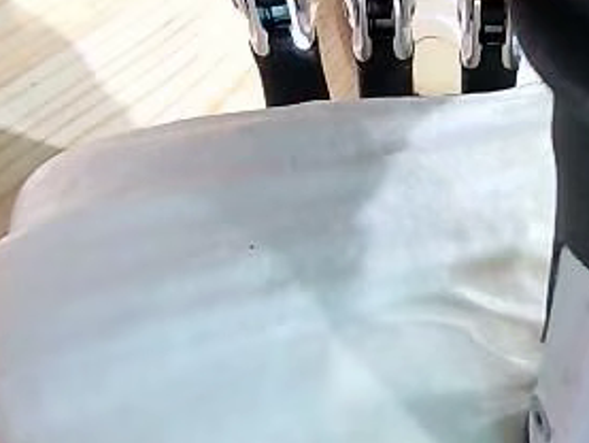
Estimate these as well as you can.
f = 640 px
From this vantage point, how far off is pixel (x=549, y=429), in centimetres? Around 8.7 cm.
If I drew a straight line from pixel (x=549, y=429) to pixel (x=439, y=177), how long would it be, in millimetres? ~49 mm
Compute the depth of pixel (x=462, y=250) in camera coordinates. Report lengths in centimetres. Maybe 11.3 cm.
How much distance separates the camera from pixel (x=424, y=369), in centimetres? 11.1 cm.
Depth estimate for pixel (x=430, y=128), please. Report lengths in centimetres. Its depth is about 12.2 cm.
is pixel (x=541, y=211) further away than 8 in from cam No
